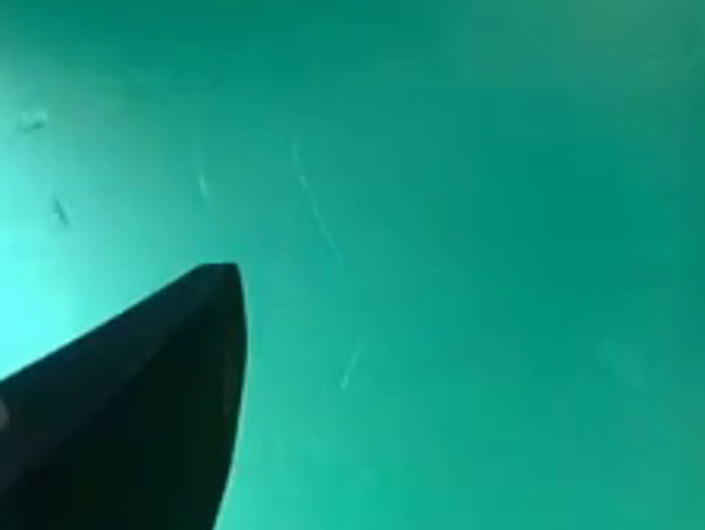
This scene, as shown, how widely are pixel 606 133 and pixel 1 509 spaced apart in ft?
0.377

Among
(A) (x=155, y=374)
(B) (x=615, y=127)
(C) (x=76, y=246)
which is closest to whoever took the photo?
(A) (x=155, y=374)

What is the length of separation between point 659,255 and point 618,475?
3.7cm

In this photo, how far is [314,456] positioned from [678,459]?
0.216 ft

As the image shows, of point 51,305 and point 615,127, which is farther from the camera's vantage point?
point 51,305

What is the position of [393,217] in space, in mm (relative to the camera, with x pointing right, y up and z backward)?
(7, 8, -173)

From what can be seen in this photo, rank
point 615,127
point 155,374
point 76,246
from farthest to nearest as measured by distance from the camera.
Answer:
point 76,246 > point 615,127 > point 155,374

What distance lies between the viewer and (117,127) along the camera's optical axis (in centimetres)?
19.5

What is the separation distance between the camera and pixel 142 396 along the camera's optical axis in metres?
0.080

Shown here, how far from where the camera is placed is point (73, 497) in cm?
7.0

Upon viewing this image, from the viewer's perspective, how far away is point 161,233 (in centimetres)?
19.6

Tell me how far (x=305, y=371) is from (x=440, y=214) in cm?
4.0

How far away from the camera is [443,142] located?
166 millimetres

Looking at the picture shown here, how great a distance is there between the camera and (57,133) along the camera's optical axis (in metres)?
0.202

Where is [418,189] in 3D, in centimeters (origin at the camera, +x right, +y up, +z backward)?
(1.1, 1.3, -17.0)

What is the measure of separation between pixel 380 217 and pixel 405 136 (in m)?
0.015

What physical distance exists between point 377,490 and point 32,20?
0.364 ft

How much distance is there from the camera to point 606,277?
16.0 centimetres

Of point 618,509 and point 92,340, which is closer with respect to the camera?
point 92,340

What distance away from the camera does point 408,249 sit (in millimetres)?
173

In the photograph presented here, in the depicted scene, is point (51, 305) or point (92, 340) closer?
point (92, 340)

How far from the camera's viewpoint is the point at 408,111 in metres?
0.168

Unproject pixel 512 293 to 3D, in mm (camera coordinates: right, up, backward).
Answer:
(27, -4, -167)
